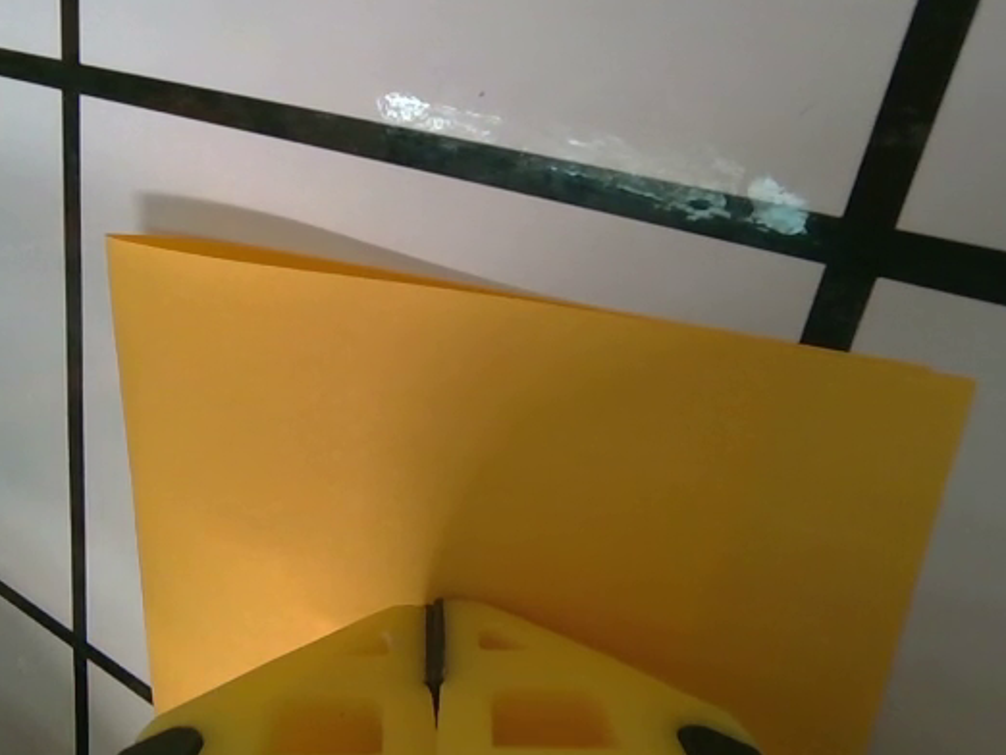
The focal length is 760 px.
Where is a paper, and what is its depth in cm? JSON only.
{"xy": [536, 455], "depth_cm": 8.1}
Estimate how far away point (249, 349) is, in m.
0.093
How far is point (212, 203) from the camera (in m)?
0.097
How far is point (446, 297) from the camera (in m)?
0.080
